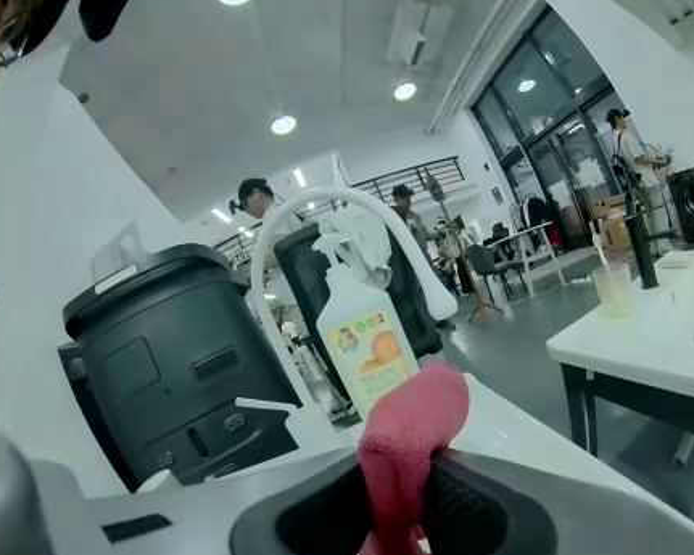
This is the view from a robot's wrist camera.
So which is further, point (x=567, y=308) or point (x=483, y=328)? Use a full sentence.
Looking at point (x=567, y=308) and point (x=483, y=328), the one further back is point (x=483, y=328).
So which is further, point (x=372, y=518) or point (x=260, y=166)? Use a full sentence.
Looking at point (x=372, y=518) and point (x=260, y=166), the one further back is point (x=260, y=166).
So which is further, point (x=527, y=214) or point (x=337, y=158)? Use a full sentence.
Looking at point (x=527, y=214) and point (x=337, y=158), the one further back is point (x=337, y=158).
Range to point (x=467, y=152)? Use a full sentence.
The z-distance from the camera to point (x=467, y=152) is 5.74 m.
